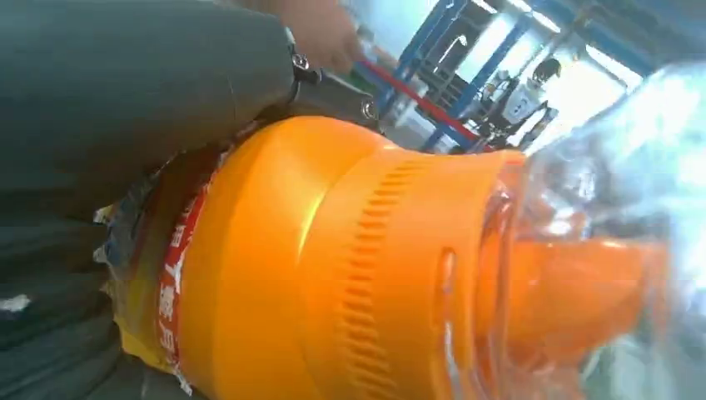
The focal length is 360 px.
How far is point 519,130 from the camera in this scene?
2.931 m

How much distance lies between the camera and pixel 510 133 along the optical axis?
294.2cm
